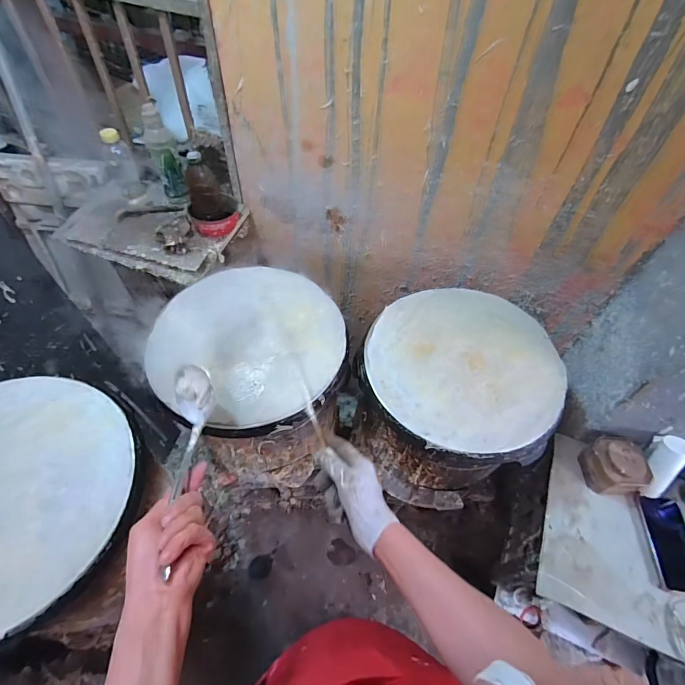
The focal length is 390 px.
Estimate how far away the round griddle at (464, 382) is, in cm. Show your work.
Opposite edges: (363, 368), (566, 368)
Real size: about 40.2 cm
Size in pixels = 566 - 363 = 203 px
Distance = focal length * real size / size in pixels = 390 * 40.2 / 203 = 77.2 cm
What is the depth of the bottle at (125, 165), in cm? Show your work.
Opposite edges: (103, 128), (138, 202)
Real size: about 22.1 cm
Size in pixels = sqrt((138 - 103)^2 + (202 - 128)^2) = 82 px
Distance = focal length * real size / size in pixels = 390 * 22.1 / 82 = 105.1 cm
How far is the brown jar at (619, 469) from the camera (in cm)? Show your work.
Opposite edges: (579, 465), (648, 465)
Real size: about 14.1 cm
Size in pixels = 648 - 579 = 69 px
Distance = focal length * real size / size in pixels = 390 * 14.1 / 69 = 79.7 cm
